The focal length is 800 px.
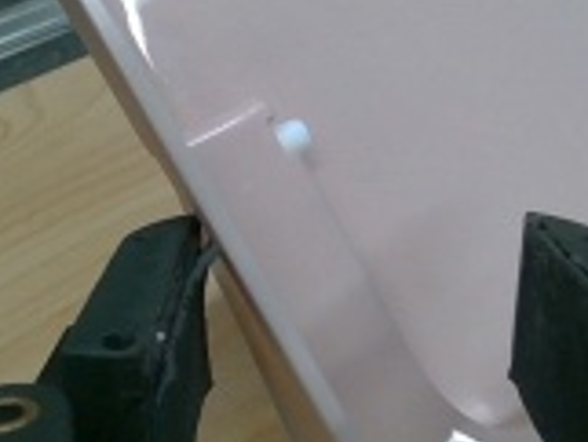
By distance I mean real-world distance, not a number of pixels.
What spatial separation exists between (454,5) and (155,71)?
6.8 cm

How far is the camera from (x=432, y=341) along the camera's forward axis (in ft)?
0.486

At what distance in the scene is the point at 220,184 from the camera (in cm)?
13.5

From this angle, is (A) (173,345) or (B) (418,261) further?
(B) (418,261)

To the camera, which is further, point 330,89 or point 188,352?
point 330,89

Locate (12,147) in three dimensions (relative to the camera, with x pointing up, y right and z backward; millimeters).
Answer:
(27, -104, -292)

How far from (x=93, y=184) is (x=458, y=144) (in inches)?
6.35

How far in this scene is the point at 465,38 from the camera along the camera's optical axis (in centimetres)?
17.0

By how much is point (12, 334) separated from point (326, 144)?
0.469 feet

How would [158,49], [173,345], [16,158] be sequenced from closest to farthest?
1. [173,345]
2. [158,49]
3. [16,158]

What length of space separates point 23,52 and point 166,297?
3.751 feet

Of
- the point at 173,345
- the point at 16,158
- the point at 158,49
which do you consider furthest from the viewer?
the point at 16,158

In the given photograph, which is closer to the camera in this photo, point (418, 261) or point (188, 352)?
point (188, 352)

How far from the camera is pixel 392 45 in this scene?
165mm

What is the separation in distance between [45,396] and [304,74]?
4.01 inches

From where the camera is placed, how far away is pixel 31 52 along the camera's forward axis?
1.135 metres

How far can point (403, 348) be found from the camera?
0.448 ft

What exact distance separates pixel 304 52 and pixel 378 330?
5.9 centimetres

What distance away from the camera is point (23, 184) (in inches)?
11.11

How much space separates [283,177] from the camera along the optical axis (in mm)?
141

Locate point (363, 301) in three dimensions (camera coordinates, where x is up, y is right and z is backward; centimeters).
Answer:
(-1.4, 1.2, -13.7)

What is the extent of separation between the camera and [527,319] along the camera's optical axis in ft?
0.330

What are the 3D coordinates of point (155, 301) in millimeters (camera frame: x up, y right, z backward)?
(-8, -14, -80)
